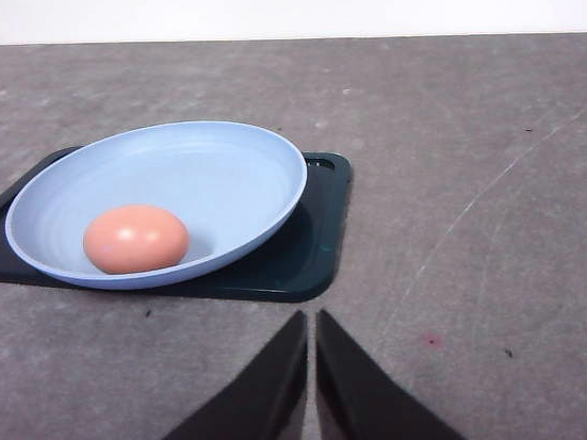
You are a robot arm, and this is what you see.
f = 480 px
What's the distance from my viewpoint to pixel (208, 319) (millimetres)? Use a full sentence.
Seen from the camera, pixel (208, 319) lies at a depth of 276 mm.

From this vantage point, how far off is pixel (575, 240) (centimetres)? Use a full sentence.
The range from the camera to pixel (575, 240) is 30.2 cm.

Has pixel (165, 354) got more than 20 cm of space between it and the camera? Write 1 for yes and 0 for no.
1

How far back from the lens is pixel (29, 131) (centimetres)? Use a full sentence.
Pixel (29, 131) appears at a camera distance of 50.3 cm.

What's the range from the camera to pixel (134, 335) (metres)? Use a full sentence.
Pixel (134, 335) appears at a camera distance of 0.271 m.

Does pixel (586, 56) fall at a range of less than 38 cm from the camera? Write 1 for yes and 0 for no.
0

